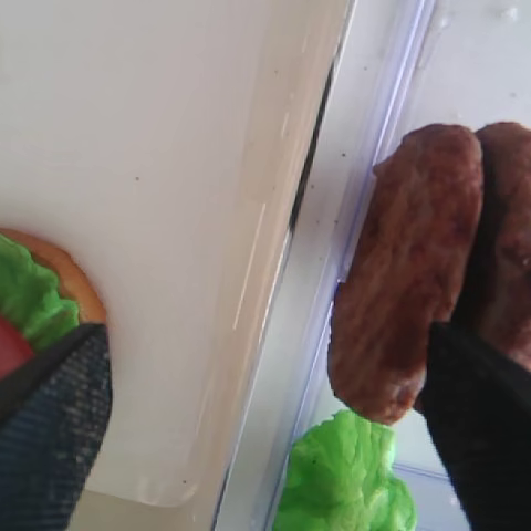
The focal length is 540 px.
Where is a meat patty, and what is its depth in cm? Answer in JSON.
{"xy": [402, 287], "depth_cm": 13.1}
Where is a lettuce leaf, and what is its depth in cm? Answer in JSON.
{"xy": [343, 487], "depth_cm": 22.6}
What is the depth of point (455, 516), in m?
0.255
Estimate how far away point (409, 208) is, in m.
0.139
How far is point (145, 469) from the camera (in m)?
0.256
